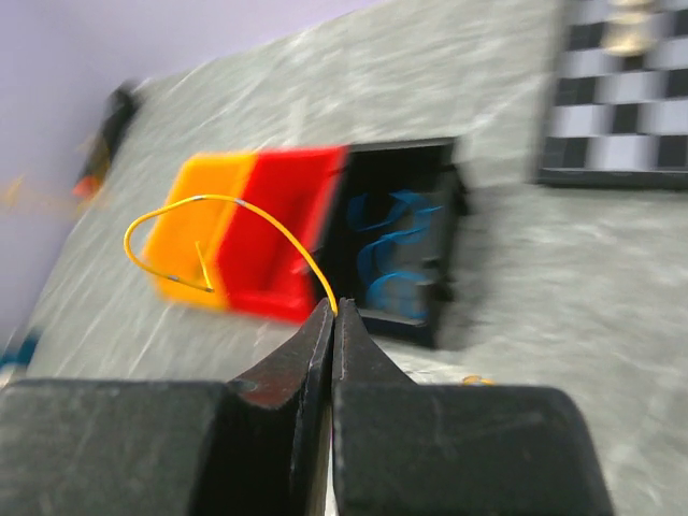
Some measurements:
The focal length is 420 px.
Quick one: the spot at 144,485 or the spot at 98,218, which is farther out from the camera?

spot at 98,218

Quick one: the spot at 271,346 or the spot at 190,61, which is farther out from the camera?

spot at 190,61

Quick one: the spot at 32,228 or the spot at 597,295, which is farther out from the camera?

spot at 32,228

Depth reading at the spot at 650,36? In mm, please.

389

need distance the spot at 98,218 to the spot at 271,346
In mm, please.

473

